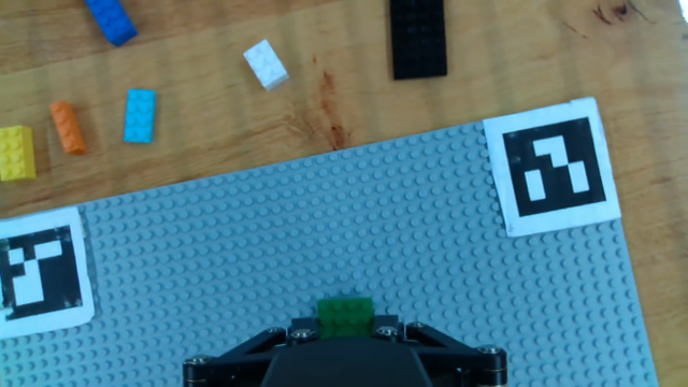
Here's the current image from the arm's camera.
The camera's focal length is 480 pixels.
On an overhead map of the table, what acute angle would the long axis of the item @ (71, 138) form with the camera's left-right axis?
69 deg
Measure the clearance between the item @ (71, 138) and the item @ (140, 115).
25 millimeters
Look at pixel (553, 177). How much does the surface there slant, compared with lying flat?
0 deg
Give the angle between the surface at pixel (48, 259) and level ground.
1 deg
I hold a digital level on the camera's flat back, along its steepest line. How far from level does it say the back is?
5 deg
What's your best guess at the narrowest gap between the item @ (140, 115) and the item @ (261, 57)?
59 millimeters
